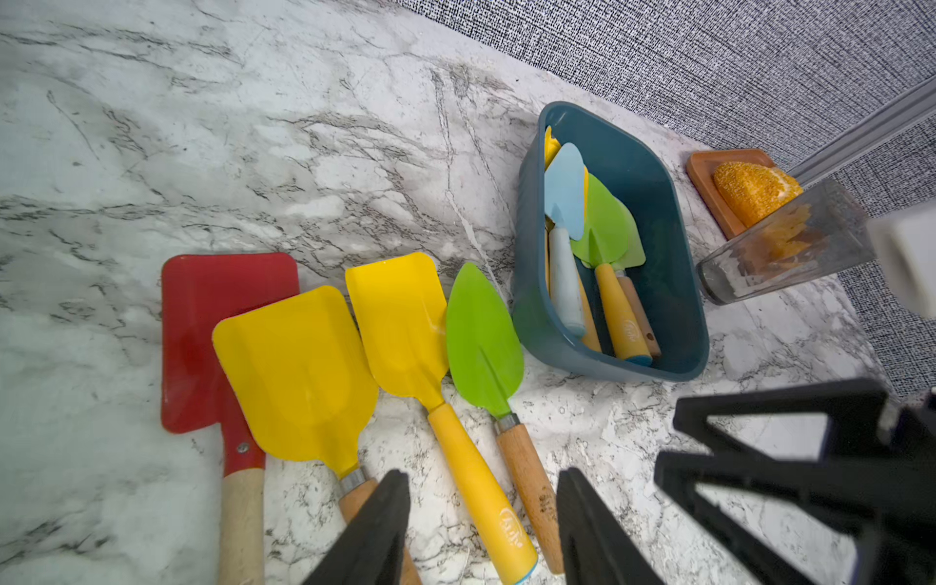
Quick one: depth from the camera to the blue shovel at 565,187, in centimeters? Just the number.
31.7
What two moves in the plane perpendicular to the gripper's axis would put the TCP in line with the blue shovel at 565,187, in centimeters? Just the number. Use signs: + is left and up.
-8.5, 3.4
